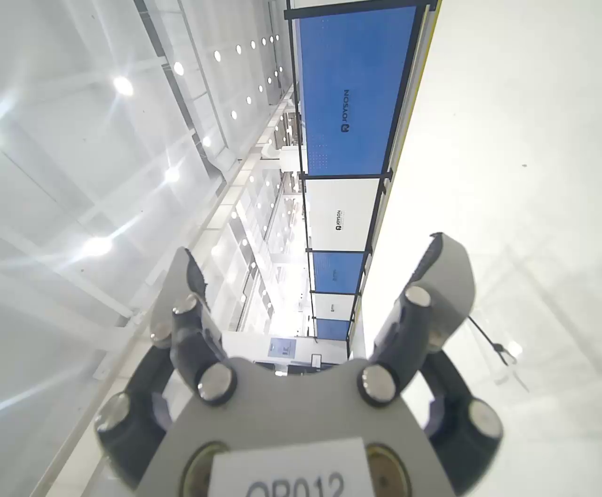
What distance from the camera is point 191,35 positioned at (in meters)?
4.614

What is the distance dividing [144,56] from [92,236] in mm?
3362

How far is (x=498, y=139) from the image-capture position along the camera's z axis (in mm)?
190

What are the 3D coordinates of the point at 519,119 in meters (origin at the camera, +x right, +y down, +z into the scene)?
(0.171, -0.094, 0.167)

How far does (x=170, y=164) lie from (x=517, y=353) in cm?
585.9

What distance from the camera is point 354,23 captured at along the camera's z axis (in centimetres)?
163.7

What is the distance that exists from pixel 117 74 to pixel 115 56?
0.259 metres

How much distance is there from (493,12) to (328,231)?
2.974m

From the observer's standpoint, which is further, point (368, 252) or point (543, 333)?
point (368, 252)

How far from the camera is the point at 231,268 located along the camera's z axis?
22.841 ft

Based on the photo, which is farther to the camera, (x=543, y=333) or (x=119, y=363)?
(x=119, y=363)

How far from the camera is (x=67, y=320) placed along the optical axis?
3.245 m

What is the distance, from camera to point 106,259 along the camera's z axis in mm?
3732

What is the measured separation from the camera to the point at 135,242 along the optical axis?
4.206 m

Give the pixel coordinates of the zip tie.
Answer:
(483, 334)

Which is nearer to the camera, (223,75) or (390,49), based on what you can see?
(390,49)

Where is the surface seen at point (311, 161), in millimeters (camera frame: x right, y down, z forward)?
(92, -891, 2451)

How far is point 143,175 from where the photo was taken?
4.196 meters
